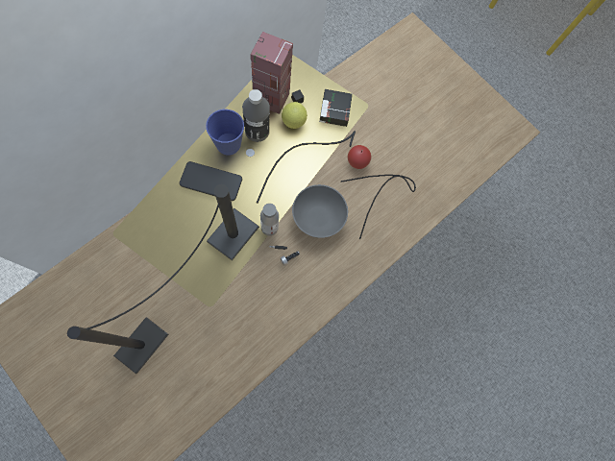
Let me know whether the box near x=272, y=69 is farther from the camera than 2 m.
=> no
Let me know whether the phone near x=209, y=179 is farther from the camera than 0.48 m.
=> yes
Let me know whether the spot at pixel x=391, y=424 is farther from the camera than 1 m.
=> yes
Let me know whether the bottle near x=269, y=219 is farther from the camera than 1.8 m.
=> no
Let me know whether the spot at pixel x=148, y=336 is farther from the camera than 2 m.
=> no
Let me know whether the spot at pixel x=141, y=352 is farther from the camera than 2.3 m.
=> no
